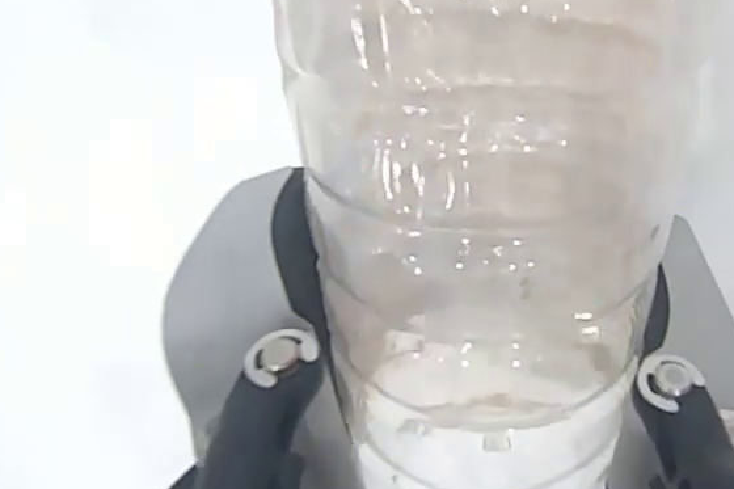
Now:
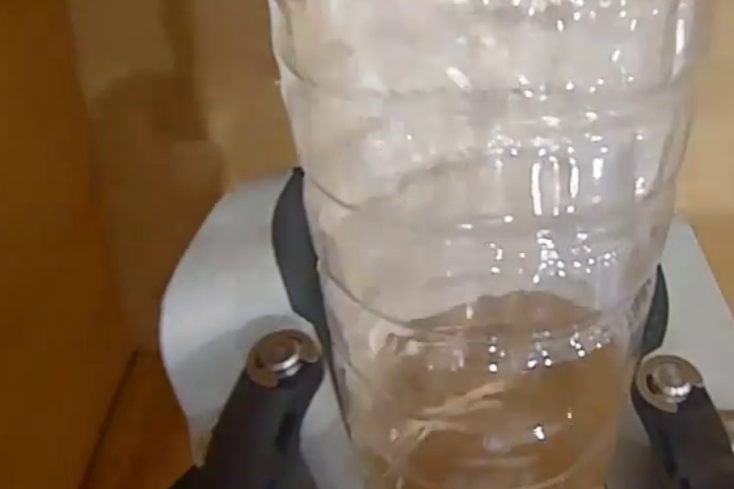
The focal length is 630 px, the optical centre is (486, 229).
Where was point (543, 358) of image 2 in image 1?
moved
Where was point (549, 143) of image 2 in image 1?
moved
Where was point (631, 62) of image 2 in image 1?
moved
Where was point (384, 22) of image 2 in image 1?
moved
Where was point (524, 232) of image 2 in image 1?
moved
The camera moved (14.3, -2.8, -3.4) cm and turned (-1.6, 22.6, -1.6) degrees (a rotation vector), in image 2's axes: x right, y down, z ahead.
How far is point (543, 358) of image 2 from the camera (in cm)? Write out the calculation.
In image 1: it moved, so can't triangulate
Estimated depth ≈ 9.3 cm
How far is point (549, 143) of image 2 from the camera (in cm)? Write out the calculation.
In image 1: it moved, so can't triangulate
Estimated depth ≈ 8.0 cm
